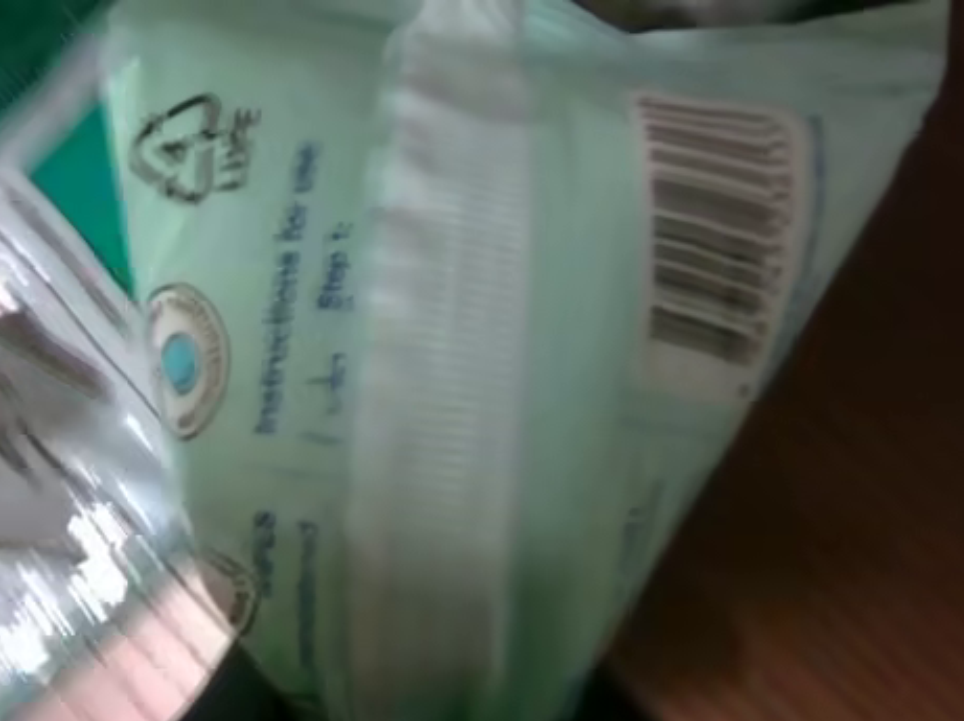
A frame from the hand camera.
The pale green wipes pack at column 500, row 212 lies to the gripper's right.
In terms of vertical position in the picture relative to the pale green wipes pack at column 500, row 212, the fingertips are further down.
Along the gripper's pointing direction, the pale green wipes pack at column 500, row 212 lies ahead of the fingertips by 1.4 cm.
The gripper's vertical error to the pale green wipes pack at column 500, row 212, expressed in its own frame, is 5.4 cm up.
